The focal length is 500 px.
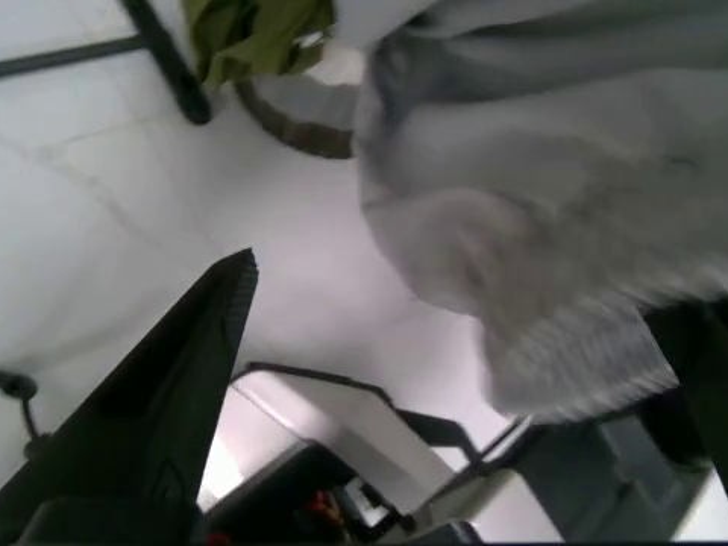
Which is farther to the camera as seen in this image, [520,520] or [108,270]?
[108,270]

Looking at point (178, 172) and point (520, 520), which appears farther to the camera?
point (178, 172)

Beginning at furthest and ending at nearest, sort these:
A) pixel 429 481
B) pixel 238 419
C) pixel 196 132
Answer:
1. pixel 196 132
2. pixel 429 481
3. pixel 238 419

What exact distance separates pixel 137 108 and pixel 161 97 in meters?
0.041

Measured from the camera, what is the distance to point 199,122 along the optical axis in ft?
2.577

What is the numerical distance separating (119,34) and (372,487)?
0.740 metres

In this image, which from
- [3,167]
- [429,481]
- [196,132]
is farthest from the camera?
[196,132]

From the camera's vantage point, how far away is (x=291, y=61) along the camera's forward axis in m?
0.428

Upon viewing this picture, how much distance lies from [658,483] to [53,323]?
2.311 feet

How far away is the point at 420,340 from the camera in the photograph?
893 mm

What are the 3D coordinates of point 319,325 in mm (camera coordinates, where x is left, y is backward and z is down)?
(70, -817, 86)

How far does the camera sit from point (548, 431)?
353 millimetres

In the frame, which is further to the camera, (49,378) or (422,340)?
(422,340)

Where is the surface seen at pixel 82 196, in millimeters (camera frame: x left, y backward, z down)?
(383, -706, -105)

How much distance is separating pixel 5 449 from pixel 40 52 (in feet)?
1.735

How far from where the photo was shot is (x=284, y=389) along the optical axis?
0.512 metres

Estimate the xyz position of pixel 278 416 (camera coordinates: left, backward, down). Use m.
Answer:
(0.085, -0.505, 0.145)

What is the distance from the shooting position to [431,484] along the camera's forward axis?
0.573 meters

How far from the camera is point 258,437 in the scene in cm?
49.8

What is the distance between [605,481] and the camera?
35.8 centimetres

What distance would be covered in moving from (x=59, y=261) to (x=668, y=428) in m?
0.725

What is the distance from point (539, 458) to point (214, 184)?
2.067 ft

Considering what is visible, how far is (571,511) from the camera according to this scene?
0.339m
